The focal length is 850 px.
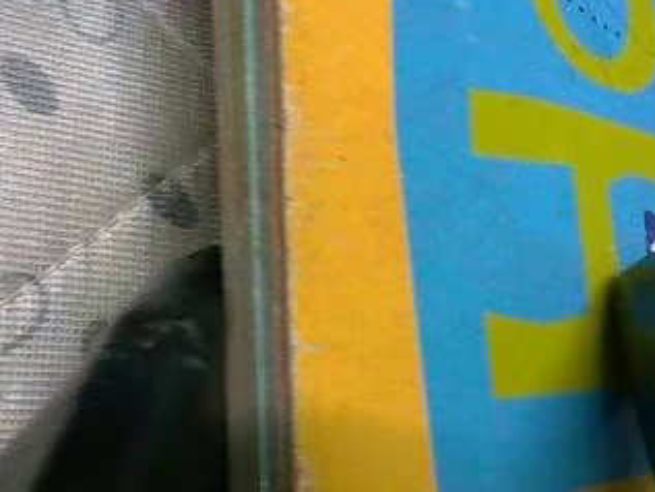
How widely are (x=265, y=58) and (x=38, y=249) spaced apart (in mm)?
29

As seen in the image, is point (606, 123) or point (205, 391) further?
point (606, 123)

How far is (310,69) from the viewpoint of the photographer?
0.08m

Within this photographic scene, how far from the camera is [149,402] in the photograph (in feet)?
0.23

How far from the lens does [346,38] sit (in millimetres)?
85

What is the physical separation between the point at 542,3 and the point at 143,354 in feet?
0.22

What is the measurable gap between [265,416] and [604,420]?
0.04 meters

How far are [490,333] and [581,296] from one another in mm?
16

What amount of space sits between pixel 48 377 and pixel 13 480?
12 mm

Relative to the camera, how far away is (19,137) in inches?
3.45

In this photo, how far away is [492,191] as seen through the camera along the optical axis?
91 mm

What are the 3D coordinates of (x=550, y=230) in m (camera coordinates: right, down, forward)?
(0.026, -0.002, 0.095)

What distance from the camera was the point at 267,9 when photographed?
82 millimetres

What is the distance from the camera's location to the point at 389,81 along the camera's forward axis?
8.6 centimetres

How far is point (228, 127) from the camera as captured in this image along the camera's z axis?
0.08 m

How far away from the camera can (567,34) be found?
0.11m

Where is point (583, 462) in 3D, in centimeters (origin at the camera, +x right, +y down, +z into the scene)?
(2.8, 2.4, 9.1)

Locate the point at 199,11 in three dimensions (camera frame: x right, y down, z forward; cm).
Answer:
(-1.4, -2.5, 9.3)

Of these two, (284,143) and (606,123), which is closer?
(284,143)

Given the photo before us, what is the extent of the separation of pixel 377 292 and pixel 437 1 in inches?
1.38

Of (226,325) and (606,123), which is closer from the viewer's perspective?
(226,325)
